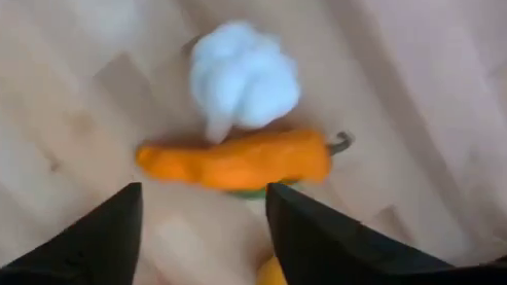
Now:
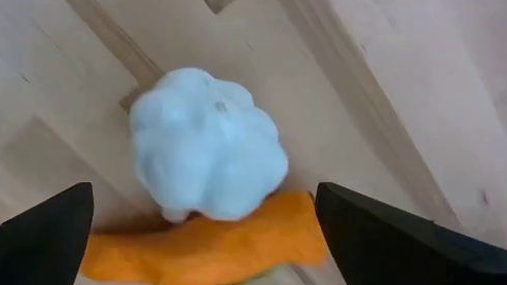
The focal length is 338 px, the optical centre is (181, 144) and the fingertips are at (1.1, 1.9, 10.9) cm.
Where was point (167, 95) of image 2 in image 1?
[220, 38]
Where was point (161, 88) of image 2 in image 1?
[217, 33]
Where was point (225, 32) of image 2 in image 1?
out of view
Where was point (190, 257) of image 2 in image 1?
[225, 161]
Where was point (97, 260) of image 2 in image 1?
[158, 158]
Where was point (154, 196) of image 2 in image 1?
[201, 111]
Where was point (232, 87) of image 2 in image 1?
[266, 38]
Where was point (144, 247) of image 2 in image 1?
[191, 152]
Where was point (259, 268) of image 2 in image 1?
[274, 177]
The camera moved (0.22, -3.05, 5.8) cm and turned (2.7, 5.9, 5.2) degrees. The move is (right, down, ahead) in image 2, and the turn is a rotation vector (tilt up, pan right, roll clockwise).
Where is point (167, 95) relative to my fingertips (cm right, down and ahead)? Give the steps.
Match in image 1: (220, 38)
Lens distortion: small
Corrected for the turn = (220, 38) rotated by (-2.7, -5.9, -5.2) degrees = (176, 54)
Disparity in y = 54 - 95 = -41 px
Pixels from centre = 54 - 144 = -90 px
Depth = (focal length * move down - pixels from centre * move ahead) / disparity = (338 * (-3.05) - (-90) * 5.8) / (-41) = (-1030.9 - (-522)) / (-41) = -508.9 / (-41) = 12.4 cm
Right of the camera = (x - centre x) * depth / focal length = (167 - 181) * 12.4 / 338 = -0.5 cm
Down from the camera = (y - centre y) * depth / focal length = (95 - 144) * 12.4 / 338 = -1.8 cm
From the fingertips = (right, down, depth) - fingertips = (-0.5, -1.8, 12.4) - (1.1, 1.9, 10.9) = (-1.6, -3.7, 1.5) cm
Between the fingers? no
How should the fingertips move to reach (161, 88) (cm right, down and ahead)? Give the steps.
Match in image 1: (217, 33)
Lens distortion: small
Corrected for the turn = (217, 33) rotated by (-2.7, -5.9, -5.2) degrees = (173, 50)
Disparity in y = 50 - 88 = -38 px
Pixels from centre = 50 - 144 = -94 px
Depth = (focal length * move down - pixels from centre * move ahead) / disparity = (338 * (-3.05) - (-94) * 5.8) / (-38) = (-1030.9 - (-545.2)) / (-38) = -485.7 / (-38) = 12.8 cm
Right of the camera = (x - centre x) * depth / focal length = (161 - 181) * 12.8 / 338 = -0.8 cm
Down from the camera = (y - centre y) * depth / focal length = (88 - 144) * 12.8 / 338 = -2.1 cm
From the fingertips = (right, down, depth) - fingertips = (-0.8, -2.1, 12.8) - (1.1, 1.9, 10.9) = (-1.9, -4.0, 1.9) cm
Between the fingers? no
